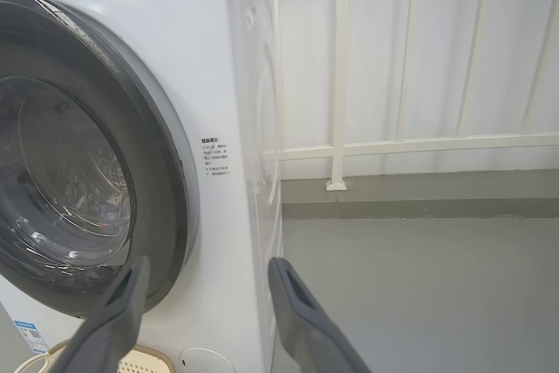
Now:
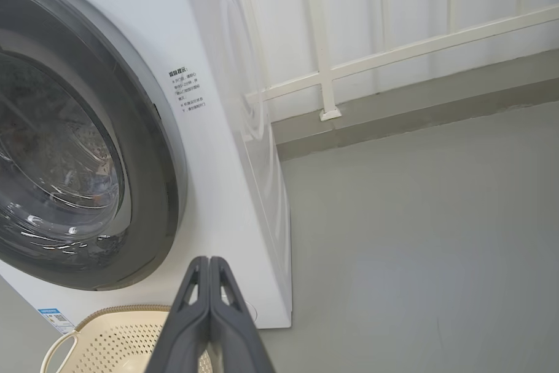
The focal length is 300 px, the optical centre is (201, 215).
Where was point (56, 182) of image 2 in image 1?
[68, 204]
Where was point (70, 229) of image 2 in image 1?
[71, 253]
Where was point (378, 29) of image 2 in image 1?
[393, 119]
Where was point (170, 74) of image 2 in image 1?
[202, 141]
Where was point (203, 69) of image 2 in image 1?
[233, 143]
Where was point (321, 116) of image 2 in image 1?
[327, 186]
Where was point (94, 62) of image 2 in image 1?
[138, 117]
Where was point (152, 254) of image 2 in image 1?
[146, 297]
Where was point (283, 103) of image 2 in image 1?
[294, 166]
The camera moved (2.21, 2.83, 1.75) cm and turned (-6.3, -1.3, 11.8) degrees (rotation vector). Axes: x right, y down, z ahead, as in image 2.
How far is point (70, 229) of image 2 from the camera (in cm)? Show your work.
Match in image 1: (71, 253)
Lens distortion: small
Without the rotation = (71, 253) rotated by (6.3, 1.3, -11.8) degrees = (87, 244)
Parallax in x = 87 - 70 = 17 px
Pixels from centre = 87 - 201 = -114 px
Depth = (focal length · move right - pixels from centre · move ahead) / parallax = (300 · 2.21 - (-114) · 1.75) / 17 = (663 - (-199.5)) / 17 = 862.5 / 17 = 50.7 cm
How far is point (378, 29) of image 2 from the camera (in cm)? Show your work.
Match in image 1: (393, 119)
Lens distortion: small
Without the rotation = (393, 119) rotated by (6.3, 1.3, -11.8) degrees = (384, 38)
Parallax in y = 38 - 29 = 9 px, too small to triangulate
Depth by eye ≈ 94.5 cm
